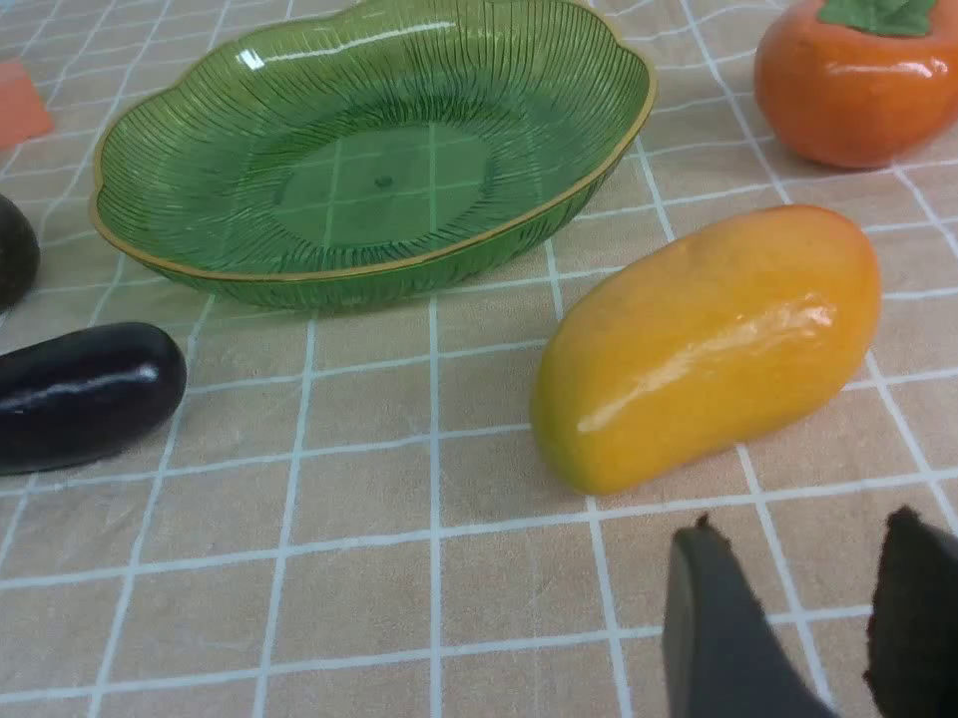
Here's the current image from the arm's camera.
If tape were laid horizontally from the left edge of the picture, which would it reach using less tape, the persimmon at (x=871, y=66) or the yellow-orange oblong mango?
Answer:
The yellow-orange oblong mango
In a coordinate system for this image where y increases upward, would the persimmon get a higher y value than the yellow-orange oblong mango?
Answer:
Yes
Turning the picture 90 degrees anticlockwise into portrait, which half would hold the persimmon, the top or bottom?
Answer:
Top
